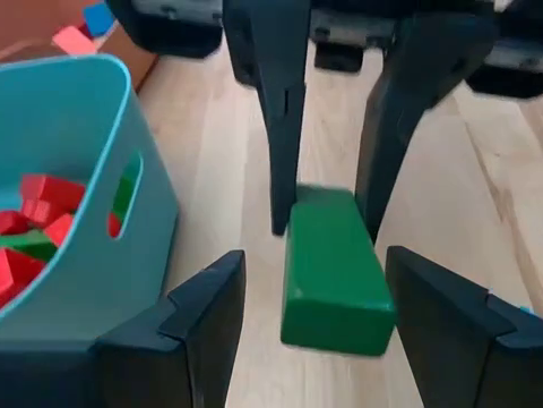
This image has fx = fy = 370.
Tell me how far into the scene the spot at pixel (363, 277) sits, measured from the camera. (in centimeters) The camera is 8.4 centimeters from the spot at pixel (363, 277).
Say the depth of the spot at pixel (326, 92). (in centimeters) The depth is 35.6 centimeters.
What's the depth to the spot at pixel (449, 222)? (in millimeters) 255 millimeters, roughly.
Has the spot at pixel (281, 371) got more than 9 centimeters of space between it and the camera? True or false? true
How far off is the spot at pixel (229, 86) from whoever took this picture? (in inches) Around 15.4 inches.
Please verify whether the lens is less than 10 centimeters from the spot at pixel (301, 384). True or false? false
